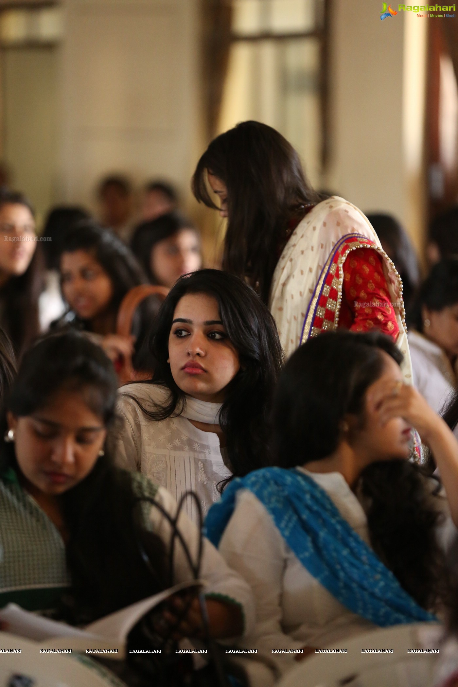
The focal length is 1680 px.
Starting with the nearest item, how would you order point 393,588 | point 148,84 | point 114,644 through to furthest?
point 114,644 < point 393,588 < point 148,84

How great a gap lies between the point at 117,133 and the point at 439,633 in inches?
468

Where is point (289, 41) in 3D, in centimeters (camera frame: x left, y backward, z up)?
(-48, -1328, 239)

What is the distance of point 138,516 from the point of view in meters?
2.68

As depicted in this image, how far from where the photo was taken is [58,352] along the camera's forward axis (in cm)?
263

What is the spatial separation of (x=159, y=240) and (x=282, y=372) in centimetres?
539

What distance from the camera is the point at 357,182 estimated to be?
39.9 ft

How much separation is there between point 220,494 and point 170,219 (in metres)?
4.80

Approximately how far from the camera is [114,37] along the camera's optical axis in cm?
1389

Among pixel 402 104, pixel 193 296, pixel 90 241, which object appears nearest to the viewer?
pixel 193 296

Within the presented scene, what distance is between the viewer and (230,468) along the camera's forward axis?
3740 millimetres

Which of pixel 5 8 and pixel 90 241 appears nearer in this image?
pixel 90 241

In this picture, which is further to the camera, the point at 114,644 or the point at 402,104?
the point at 402,104

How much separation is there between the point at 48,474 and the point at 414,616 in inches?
24.6

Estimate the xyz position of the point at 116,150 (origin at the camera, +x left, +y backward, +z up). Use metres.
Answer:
(0.94, -14.02, 1.61)

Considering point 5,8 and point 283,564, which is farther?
point 5,8

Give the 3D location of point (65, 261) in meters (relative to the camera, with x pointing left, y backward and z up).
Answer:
(0.66, -6.74, 0.33)

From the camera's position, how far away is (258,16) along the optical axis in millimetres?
13359

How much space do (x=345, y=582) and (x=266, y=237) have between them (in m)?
1.95

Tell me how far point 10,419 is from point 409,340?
135 inches

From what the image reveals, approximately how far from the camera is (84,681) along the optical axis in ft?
7.11

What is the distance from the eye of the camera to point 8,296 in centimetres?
764

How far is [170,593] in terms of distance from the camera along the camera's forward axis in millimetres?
2355
